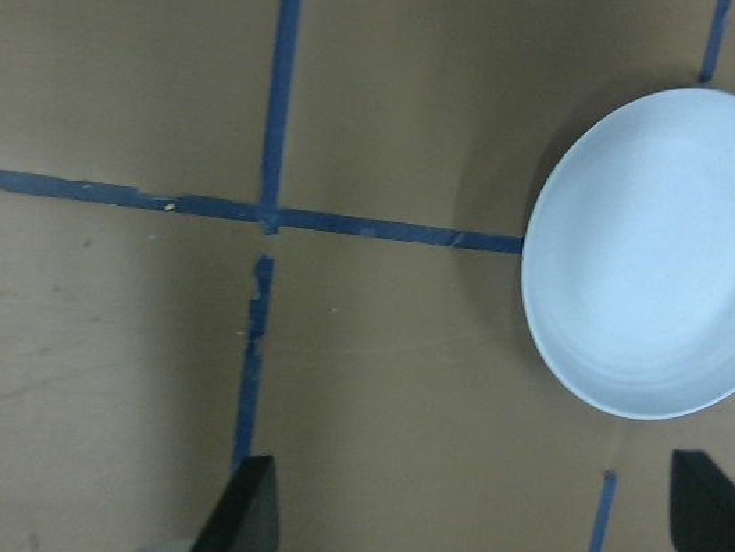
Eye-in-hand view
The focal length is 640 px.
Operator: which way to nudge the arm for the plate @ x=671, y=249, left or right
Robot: Right.
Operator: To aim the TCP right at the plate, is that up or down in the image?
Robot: Up.
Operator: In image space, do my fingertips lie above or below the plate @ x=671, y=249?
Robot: Below.
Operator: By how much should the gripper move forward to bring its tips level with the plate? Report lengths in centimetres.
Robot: 25.1 centimetres.
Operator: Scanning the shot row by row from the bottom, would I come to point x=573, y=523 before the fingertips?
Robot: Yes.
